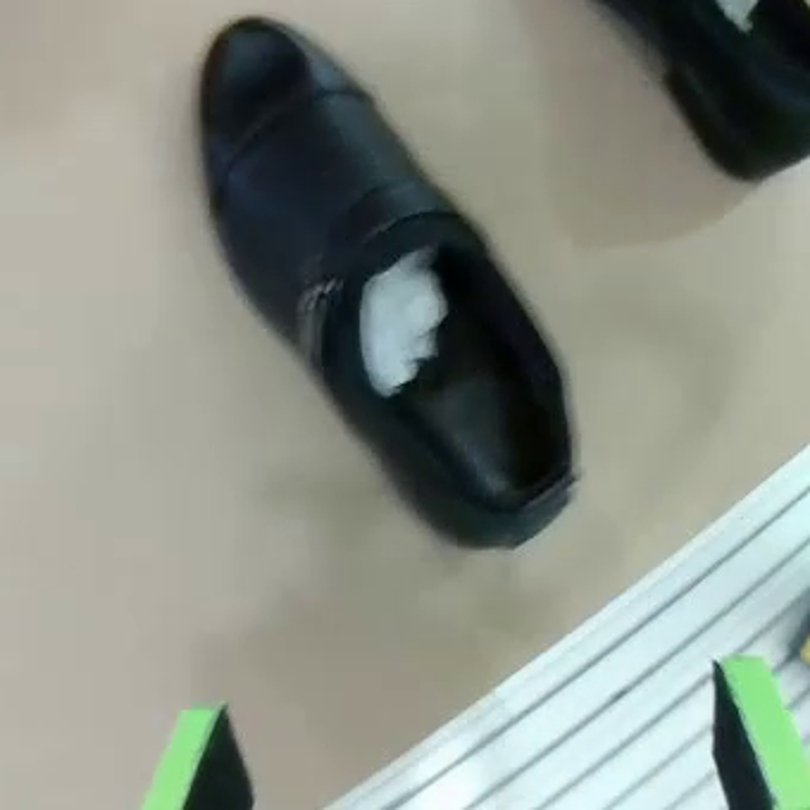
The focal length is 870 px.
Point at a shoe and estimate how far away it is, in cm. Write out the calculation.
Pixel: (349, 251)
Opposite edges: (296, 347), (461, 217)
Size in pixels = sqrt((461 - 296)**2 + (347 - 217)**2) = 210 px
Physical size ~ 8.2 cm
Depth = focal length * physical size / size in pixels = 870 * 8.2 / 210 = 34.0 cm
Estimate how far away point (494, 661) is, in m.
0.40
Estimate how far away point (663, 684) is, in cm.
55.7
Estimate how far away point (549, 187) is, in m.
0.42
